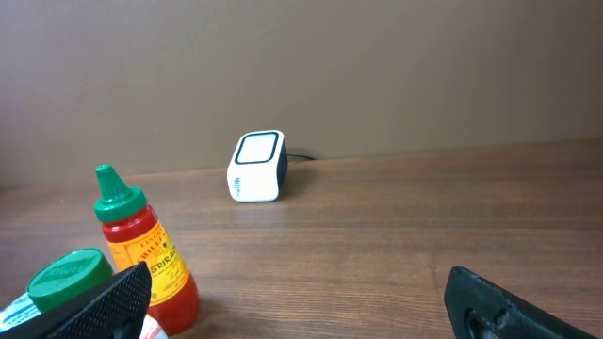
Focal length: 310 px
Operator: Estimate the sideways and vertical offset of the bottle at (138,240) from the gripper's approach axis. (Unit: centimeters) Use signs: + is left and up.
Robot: [13.9, -9.5]
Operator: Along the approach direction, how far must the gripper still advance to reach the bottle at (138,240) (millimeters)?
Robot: 141
